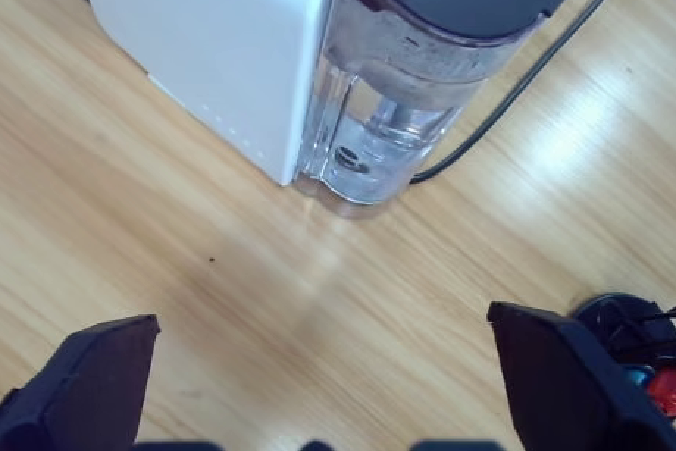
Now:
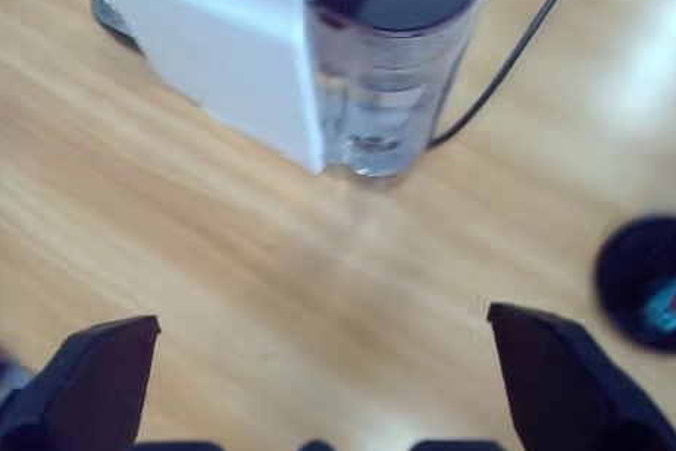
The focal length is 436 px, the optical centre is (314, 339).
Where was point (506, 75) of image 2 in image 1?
[491, 122]
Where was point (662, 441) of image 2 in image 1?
on the gripper
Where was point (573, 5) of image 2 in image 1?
[561, 67]
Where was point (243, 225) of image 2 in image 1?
[184, 227]
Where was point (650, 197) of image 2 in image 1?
[610, 274]
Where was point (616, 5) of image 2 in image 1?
[599, 77]
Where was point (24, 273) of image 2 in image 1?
out of view
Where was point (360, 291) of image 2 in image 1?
[316, 328]
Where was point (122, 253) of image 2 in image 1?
[14, 234]
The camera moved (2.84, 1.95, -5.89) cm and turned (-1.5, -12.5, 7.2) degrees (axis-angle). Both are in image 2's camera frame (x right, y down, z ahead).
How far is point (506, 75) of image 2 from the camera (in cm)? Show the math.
Same point in image 1: (491, 122)
Lens distortion: small
With the camera's turn undone = (491, 122) rotated by (1.5, 12.5, -7.2) degrees = (583, 51)
Disparity in x = 583 - 506 = 77 px
Pixels from centre = 583 - 314 = 269 px
Depth = (focal length * move right - pixels from centre * move ahead) / disparity = (436 * 2.84 - 269 * (-5.89)) / 77 = (1238.24 - (-1584.41)) / 77 = 2822.65 / 77 = 36.7 cm
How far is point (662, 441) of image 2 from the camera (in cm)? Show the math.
Same point in image 1: it moves with the camera, so can't triangulate
Depth by eye: about 6.7 cm
